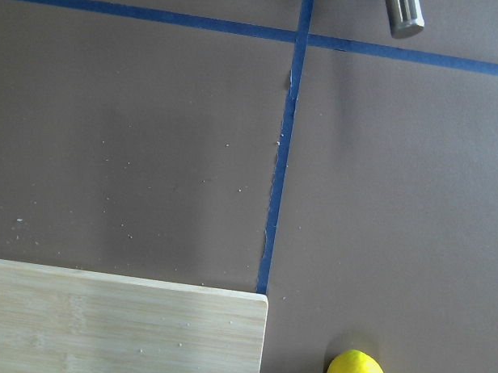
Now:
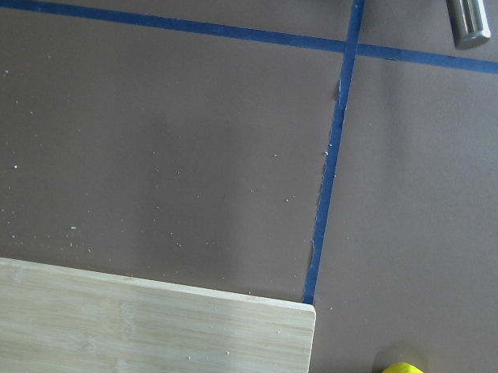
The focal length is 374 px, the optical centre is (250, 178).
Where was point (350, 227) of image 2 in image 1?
[302, 217]
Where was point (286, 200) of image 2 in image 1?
[239, 190]
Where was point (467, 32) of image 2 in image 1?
[402, 21]
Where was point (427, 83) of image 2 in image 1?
[376, 74]
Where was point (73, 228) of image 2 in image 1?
[19, 220]
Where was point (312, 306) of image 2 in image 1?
[265, 296]
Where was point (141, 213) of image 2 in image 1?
[91, 204]
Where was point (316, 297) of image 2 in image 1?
[269, 287]
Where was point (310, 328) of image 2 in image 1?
[262, 317]
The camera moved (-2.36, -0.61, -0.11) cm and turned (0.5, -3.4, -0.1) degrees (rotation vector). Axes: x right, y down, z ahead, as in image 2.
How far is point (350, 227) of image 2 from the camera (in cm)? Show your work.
Match in image 1: (302, 217)
Lens distortion: small
Without the rotation = (302, 217) rotated by (-0.5, 3.4, 0.1) degrees = (325, 221)
Parallax in x = 325 - 350 = -25 px
Pixels from centre = 325 - 250 = 75 px
Depth = (focal length * move right - pixels from centre * move ahead) / parallax = (374 * (-2.36) - 75 * (-0.11)) / (-25) = (-882.64 - (-8.25)) / (-25) = -874.39 / (-25) = 35.0 cm
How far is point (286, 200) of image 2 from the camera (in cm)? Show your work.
Match in image 1: (239, 190)
Lens distortion: small
Without the rotation = (239, 190) rotated by (-0.5, 3.4, 0.1) degrees = (261, 193)
Parallax in x = 261 - 286 = -25 px
Pixels from centre = 261 - 250 = 11 px
Depth = (focal length * move right - pixels from centre * move ahead) / parallax = (374 * (-2.36) - 11 * (-0.11)) / (-25) = (-882.64 - (-1.21)) / (-25) = -881.43 / (-25) = 35.3 cm
